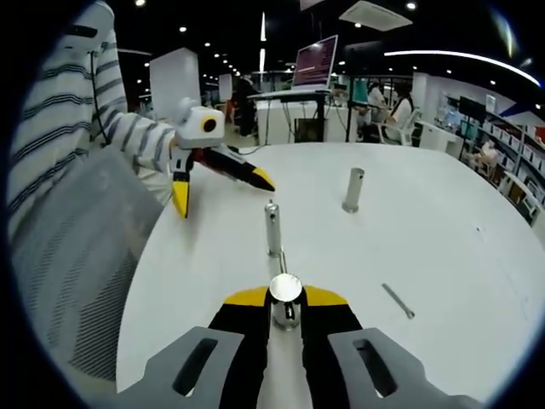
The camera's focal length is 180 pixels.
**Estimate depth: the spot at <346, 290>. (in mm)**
Roughly 158 millimeters from the viewpoint.

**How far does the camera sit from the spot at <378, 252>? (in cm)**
Maybe 19.3 centimeters.

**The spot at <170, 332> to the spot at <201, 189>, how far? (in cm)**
roughly 26.8 centimeters

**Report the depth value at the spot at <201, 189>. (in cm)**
The spot at <201, 189> sits about 33.0 centimeters away.

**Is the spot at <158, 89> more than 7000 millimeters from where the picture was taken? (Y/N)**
N

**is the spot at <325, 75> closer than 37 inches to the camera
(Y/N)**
Y

